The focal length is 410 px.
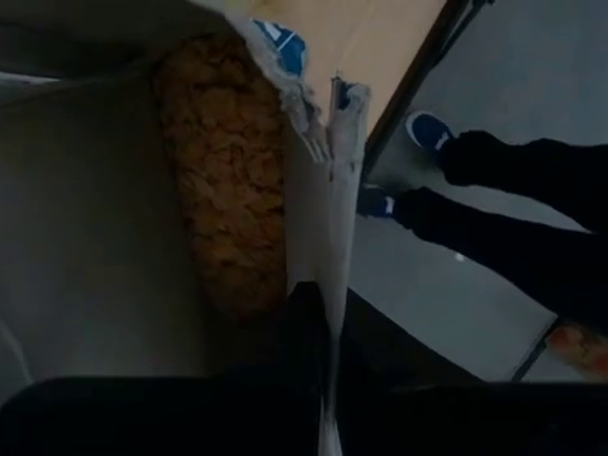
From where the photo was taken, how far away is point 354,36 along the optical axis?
0.364 m

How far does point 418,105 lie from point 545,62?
53.5 cm

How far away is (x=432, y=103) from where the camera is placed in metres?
1.437

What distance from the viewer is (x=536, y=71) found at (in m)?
1.524

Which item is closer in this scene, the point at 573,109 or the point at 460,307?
the point at 573,109

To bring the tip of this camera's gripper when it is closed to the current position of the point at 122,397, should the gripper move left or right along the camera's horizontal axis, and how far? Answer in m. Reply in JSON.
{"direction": "left", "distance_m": 0.021}

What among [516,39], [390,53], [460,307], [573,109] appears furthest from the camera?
[460,307]

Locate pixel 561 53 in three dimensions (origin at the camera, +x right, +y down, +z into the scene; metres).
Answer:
(0.945, -0.640, 1.534)

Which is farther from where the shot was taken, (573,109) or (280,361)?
(573,109)

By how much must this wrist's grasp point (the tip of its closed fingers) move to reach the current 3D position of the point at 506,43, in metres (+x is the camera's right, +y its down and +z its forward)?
(0.695, -0.660, 1.337)

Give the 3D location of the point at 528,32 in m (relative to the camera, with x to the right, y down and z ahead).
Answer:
(0.785, -0.685, 1.458)

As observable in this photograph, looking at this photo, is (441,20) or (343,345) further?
(441,20)

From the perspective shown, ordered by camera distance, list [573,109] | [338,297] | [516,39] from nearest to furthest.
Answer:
1. [338,297]
2. [516,39]
3. [573,109]

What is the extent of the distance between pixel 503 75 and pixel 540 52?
0.538ft

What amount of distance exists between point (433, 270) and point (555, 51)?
927 mm

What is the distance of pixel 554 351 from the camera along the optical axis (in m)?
2.273

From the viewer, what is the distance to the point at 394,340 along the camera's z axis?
7.3 centimetres

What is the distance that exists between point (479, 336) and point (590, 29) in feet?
4.375

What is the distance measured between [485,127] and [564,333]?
1.395 metres

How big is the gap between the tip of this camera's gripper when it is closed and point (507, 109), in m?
1.679

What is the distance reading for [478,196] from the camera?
1.618 m

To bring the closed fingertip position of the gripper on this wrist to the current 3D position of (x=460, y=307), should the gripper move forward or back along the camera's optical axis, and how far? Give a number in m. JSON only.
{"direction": "forward", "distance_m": 1.748}

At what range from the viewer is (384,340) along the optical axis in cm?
7.2

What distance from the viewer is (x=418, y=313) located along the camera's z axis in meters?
1.788

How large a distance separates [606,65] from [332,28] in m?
1.763

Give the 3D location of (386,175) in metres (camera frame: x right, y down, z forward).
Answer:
(0.296, -0.188, 1.486)

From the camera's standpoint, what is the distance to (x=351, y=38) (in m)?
0.364
